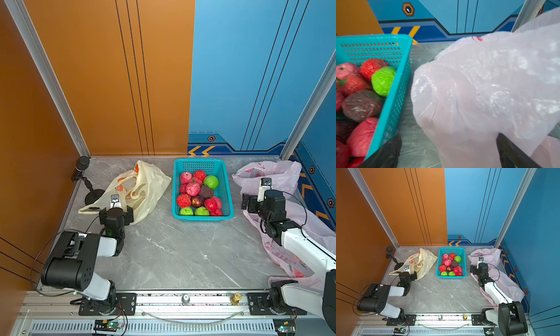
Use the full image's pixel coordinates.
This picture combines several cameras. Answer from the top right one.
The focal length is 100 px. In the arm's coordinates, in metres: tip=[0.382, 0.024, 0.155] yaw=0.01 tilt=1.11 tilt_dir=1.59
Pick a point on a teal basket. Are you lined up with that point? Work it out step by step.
Teal basket: at (358, 38)
Spot straight below the gripper: (451, 151)
Gap right in the image ≈ -0.263 m
Gap up in the image ≈ 0.245 m
Image right, in the arm's axes = (cos(yaw), sin(yaw)) = (cos(0.01), sin(0.01)) = (1.000, 0.010)
Image up, in the arm's axes = (-sin(yaw), cos(yaw)) = (-0.010, 1.000)
Move = gap right × image right + gap up × image up = -0.263 × (1.000, 0.010) + 0.245 × (-0.010, 1.000) = (-0.265, 0.242) m
Goal = tip + move = (0.382, 0.024) + (-0.265, 0.242) = (0.117, 0.266) m
Distance to move = √((-0.265)² + 0.242²) = 0.359 m
Lined up (within 0.02 m)? 0.359 ≥ 0.02, so no
